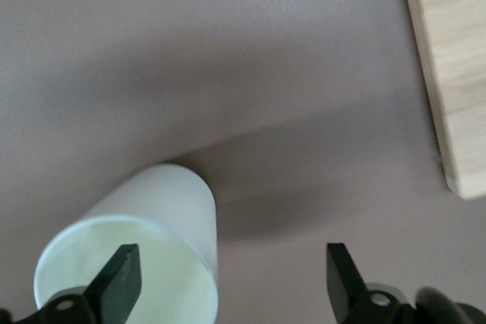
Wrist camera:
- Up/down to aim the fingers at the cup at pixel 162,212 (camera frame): Up.
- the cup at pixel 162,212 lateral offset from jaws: Left by 29 mm.
